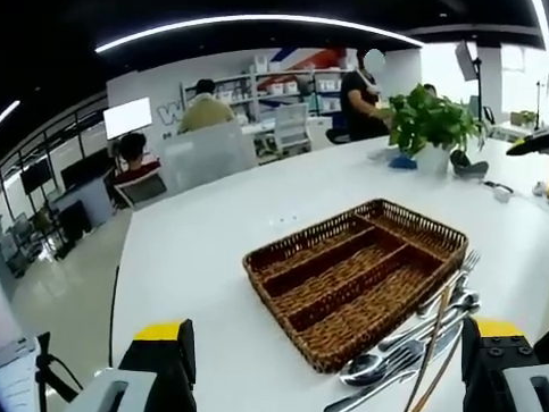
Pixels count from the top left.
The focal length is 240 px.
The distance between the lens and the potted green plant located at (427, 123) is 0.64 m.
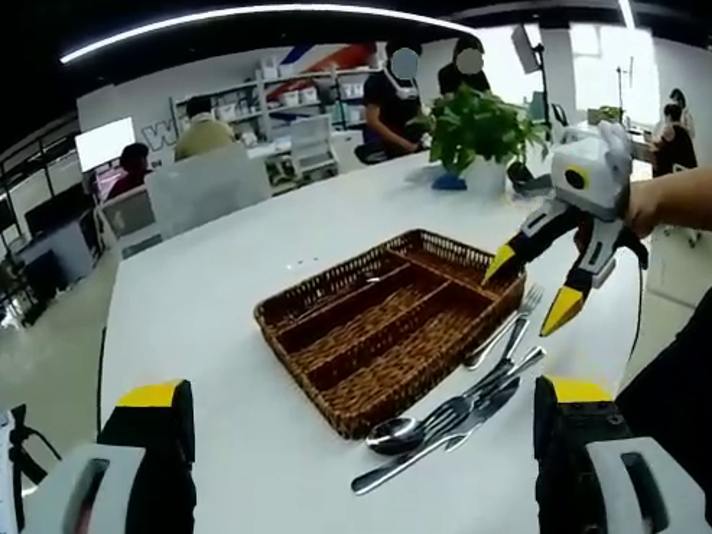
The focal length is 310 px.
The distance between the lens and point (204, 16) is 2.49 m.
